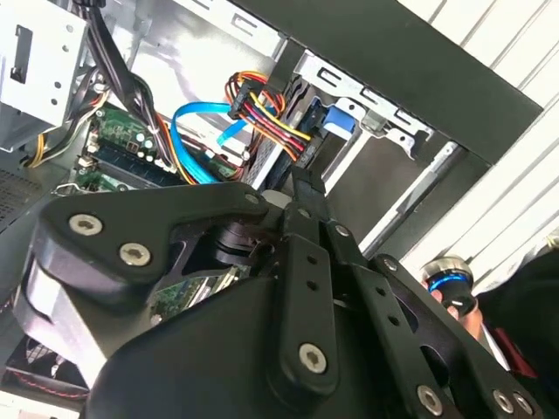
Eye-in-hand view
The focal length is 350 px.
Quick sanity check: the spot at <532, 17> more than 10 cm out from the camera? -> Yes
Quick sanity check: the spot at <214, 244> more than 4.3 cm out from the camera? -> Yes
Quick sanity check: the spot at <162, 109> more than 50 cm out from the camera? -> No
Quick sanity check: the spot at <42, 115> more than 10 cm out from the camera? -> Yes
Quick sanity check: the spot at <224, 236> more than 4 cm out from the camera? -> Yes
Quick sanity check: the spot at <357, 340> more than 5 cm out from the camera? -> Yes
